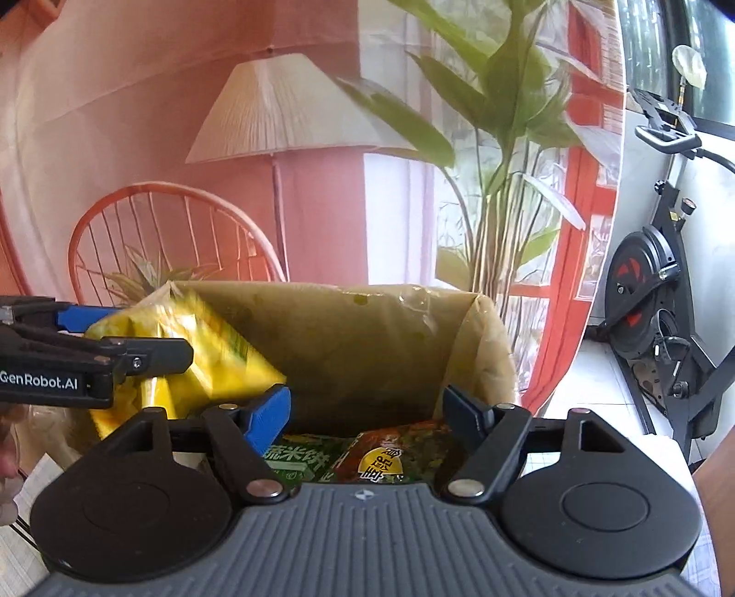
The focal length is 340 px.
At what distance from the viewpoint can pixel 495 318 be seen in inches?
8.56

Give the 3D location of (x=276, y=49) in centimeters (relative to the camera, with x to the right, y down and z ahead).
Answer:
(-9.4, -28.2, 29.7)

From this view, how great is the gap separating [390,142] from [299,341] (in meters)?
0.247

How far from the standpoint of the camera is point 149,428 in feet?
0.245

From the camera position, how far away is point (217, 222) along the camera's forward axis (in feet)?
1.323

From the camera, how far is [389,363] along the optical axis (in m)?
0.268

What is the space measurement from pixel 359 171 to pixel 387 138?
0.051 m

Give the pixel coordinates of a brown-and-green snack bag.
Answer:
(395, 450)

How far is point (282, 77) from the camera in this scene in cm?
31.6

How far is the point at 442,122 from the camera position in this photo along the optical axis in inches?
13.94

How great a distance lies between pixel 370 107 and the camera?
0.342m

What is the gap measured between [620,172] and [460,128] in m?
0.262

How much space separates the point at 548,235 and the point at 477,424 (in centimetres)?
41.5

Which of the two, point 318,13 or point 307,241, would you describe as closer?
point 318,13

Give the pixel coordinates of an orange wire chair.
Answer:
(170, 234)

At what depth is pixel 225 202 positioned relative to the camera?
391mm

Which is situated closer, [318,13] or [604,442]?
[604,442]

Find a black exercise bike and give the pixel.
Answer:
(662, 294)

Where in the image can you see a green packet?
(299, 464)

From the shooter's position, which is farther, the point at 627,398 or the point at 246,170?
the point at 627,398

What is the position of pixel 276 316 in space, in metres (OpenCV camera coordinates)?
(-0.070, 0.010, 0.279)
